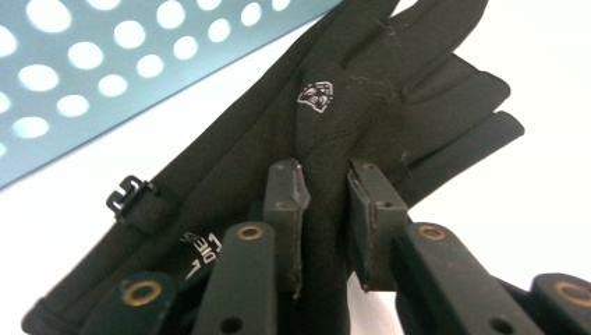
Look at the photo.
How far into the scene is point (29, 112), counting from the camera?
99 mm
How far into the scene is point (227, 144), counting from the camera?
107 mm
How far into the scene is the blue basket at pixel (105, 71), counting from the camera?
104 mm
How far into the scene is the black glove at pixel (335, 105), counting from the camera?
109 mm
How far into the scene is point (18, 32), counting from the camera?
81 mm
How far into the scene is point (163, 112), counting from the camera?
130 mm
